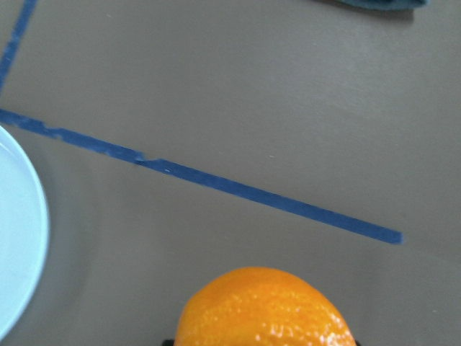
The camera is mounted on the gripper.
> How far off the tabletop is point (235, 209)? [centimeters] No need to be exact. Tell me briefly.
Its height is 0 centimetres.
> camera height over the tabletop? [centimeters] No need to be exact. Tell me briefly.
It's 24 centimetres up.
